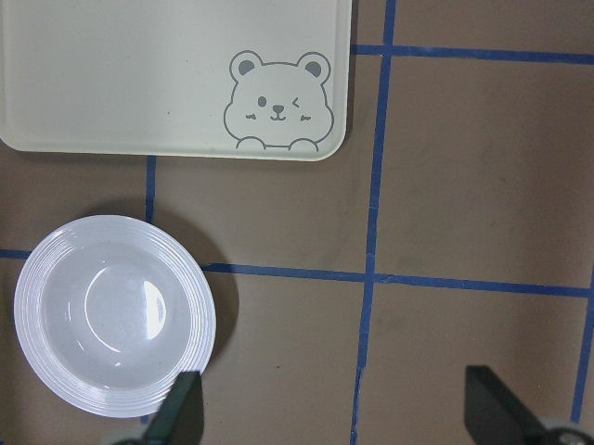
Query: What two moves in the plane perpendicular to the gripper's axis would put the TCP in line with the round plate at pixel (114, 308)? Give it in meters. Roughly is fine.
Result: left: 0.22 m; down: 0.07 m
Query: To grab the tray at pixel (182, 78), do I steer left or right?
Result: left
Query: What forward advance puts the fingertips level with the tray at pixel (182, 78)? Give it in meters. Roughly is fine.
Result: about 0.31 m
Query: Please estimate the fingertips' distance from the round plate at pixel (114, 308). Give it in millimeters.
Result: about 389 mm
